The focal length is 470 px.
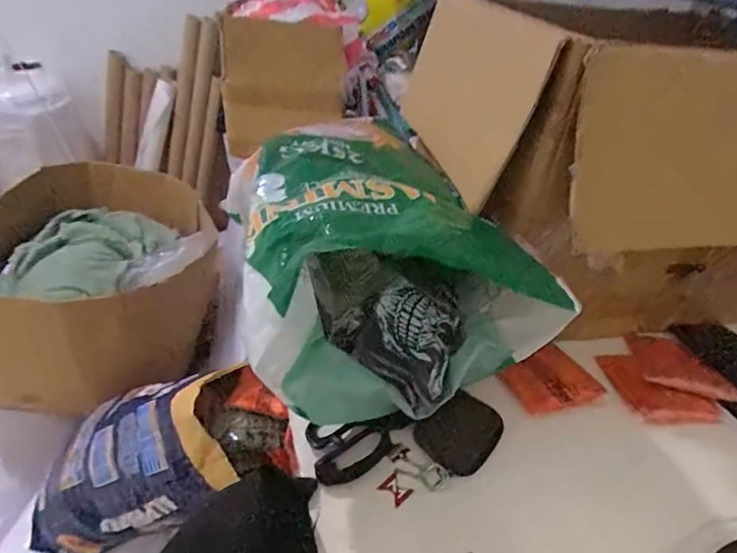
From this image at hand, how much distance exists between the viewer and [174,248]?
133.6cm

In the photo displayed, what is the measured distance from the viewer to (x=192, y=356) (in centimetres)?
147.9

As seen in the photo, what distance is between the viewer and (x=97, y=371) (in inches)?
58.33

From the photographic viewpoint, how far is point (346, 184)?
50.9 centimetres

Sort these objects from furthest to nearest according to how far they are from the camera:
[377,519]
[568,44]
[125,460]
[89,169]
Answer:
1. [89,169]
2. [125,460]
3. [377,519]
4. [568,44]

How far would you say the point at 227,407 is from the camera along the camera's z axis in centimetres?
91.8

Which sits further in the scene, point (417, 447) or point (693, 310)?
point (693, 310)

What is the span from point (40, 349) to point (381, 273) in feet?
4.485

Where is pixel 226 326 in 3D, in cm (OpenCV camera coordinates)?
(-42.5, 15.0, 141.3)

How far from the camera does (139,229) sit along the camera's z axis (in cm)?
149.1

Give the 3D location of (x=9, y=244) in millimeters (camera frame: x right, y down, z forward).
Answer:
(-1273, -111, 1683)

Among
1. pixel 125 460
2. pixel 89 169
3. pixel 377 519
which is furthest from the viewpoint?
pixel 89 169

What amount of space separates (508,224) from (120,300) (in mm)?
1134

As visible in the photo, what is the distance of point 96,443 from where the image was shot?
0.976 m

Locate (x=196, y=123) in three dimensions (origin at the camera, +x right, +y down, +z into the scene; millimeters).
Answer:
(-724, -643, 1983)

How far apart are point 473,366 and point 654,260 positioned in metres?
0.307

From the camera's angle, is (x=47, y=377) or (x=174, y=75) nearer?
(x=47, y=377)

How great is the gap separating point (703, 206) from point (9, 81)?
2145mm

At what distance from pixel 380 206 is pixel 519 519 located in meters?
0.445

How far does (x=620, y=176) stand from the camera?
568 mm

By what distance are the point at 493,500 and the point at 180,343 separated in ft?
3.641

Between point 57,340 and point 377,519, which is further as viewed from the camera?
point 57,340

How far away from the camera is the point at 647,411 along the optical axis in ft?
2.044
